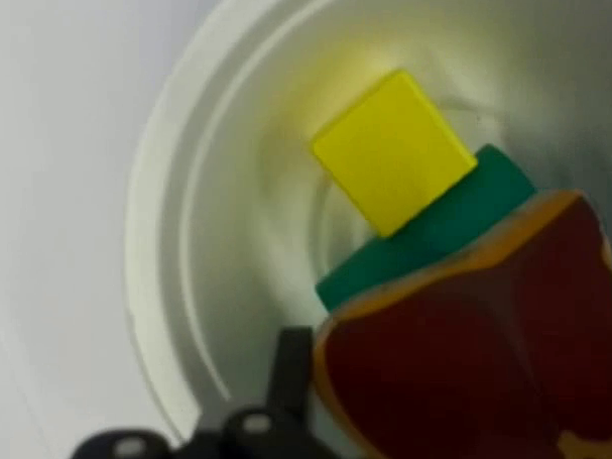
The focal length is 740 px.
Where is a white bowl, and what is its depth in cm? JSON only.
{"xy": [588, 52], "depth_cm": 18.4}
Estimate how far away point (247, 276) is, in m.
0.193
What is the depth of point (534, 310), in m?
0.155
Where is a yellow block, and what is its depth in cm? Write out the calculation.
Position in the image: (391, 151)
Edges: (354, 104), (432, 201)
Size in pixels = √((432 − 354)² + (201 − 104)²) = 124 px
Real size ≈ 3.1 cm
Distance from the camera = focal length × real size / size in pixels = 740 × 3.1 / 124 = 18.5 cm
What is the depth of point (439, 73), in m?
0.197
